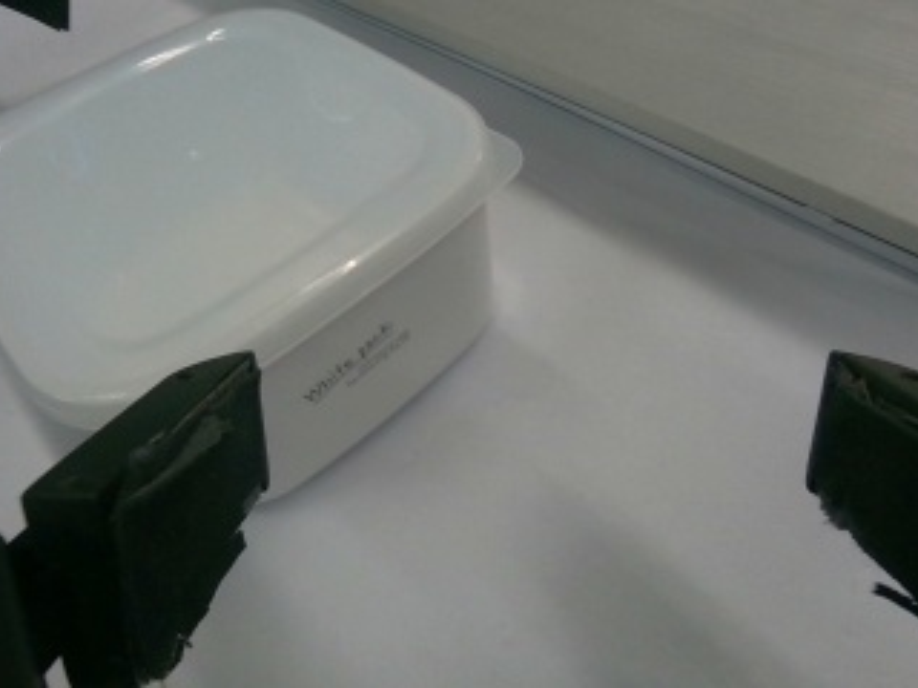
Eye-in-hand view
Width across the white container at pixel 107,193, please.
=> Probably around 10.8 centimeters.
What distance is the white container at pixel 107,193 from the camera at?
=> Its depth is about 15.4 centimeters.
